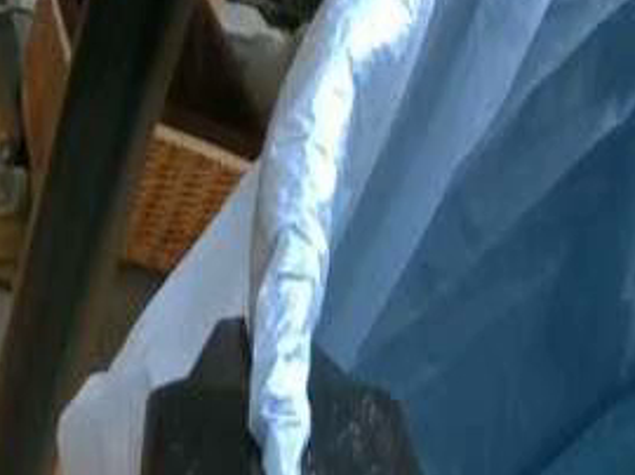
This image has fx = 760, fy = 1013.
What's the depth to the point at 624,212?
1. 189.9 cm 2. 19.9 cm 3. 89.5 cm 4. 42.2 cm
2. 19.9 cm
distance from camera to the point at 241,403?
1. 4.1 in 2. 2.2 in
1. 4.1 in
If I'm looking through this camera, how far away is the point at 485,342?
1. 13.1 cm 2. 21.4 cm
2. 21.4 cm
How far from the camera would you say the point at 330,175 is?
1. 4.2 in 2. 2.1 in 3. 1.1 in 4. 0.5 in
1. 4.2 in
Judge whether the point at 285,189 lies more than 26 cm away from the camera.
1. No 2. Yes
1. No
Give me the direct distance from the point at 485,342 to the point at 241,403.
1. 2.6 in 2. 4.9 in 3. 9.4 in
2. 4.9 in
